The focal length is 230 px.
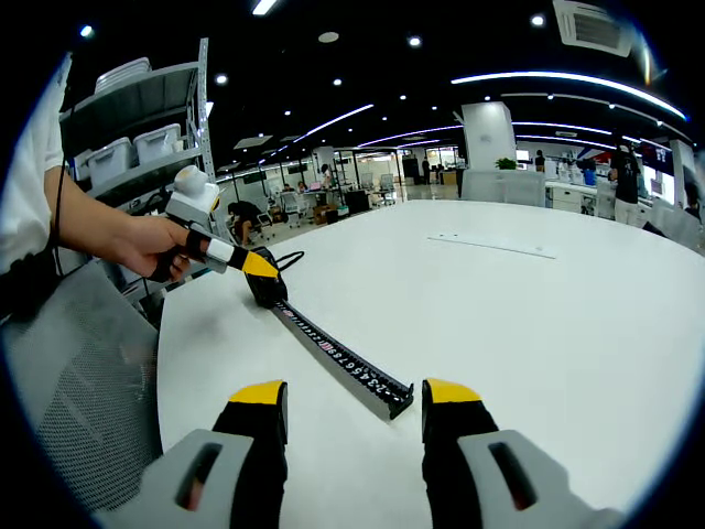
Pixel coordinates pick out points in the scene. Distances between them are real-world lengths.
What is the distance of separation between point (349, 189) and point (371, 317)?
5.386 m

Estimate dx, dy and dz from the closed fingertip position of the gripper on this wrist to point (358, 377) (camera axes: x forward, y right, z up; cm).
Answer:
(5.2, -0.2, -2.4)

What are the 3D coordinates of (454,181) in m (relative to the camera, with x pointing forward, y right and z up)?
(5.122, 2.436, 2.268)

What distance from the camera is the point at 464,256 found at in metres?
0.390

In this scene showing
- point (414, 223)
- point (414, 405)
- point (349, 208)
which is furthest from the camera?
point (349, 208)

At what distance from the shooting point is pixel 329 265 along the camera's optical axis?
460 mm

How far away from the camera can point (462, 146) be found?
476.4cm

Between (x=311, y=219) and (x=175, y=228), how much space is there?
5002mm

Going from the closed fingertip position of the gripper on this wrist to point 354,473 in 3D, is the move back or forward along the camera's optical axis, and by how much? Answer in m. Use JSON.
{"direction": "back", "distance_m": 0.018}

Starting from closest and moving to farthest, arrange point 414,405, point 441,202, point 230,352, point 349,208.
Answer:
point 414,405 < point 230,352 < point 441,202 < point 349,208

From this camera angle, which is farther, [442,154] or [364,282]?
[442,154]

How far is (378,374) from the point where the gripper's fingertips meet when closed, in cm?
5.4

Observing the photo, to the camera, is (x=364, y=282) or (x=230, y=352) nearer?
(x=230, y=352)

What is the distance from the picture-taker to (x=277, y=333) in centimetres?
26.9

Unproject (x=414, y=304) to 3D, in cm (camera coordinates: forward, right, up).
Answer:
(28.0, 7.2, -4.0)

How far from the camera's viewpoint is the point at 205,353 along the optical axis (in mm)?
243

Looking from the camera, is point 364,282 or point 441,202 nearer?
point 364,282

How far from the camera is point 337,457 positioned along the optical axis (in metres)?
0.120

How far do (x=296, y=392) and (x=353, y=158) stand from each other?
19.171 ft

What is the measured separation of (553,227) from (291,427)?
0.713 meters

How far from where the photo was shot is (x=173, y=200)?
0.225 metres

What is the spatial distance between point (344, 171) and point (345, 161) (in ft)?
0.855

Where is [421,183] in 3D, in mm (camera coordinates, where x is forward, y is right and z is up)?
(5294, 1600, 2192)

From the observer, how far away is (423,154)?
518.5 cm

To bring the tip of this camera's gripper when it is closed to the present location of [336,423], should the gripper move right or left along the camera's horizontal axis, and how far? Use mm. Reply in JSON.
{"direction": "left", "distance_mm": 19}

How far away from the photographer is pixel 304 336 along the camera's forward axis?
0.821 ft

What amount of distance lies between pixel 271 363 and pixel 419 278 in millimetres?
238
